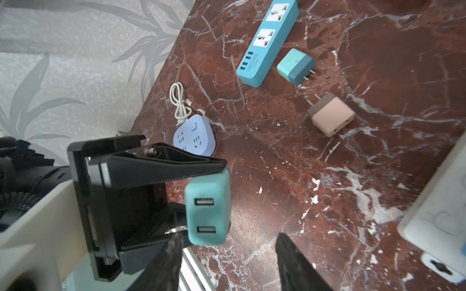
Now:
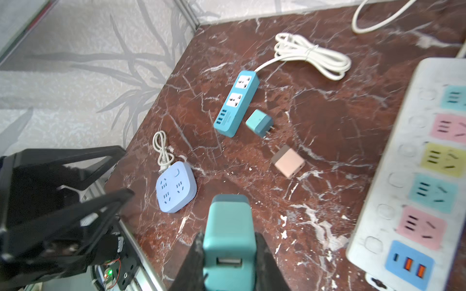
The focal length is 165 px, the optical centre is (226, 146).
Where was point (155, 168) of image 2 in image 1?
[172, 123]
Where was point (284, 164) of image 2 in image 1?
[325, 118]
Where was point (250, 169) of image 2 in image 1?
[279, 124]
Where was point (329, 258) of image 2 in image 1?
[371, 231]
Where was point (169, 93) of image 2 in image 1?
[186, 39]
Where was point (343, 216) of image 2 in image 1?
[400, 184]
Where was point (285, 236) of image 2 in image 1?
[315, 201]
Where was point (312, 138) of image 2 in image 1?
[367, 85]
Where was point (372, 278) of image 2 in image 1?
[432, 261]
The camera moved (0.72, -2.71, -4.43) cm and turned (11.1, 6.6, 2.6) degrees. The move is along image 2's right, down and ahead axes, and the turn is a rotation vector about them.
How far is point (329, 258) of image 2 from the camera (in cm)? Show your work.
Match in image 1: (371, 231)
Lens distortion: small, but non-square pixels can throw off triangulation
Depth: about 24.1 cm
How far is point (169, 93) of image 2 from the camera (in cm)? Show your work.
Match in image 1: (186, 39)
Lens distortion: small, but non-square pixels can throw off triangulation
Depth: about 61.1 cm
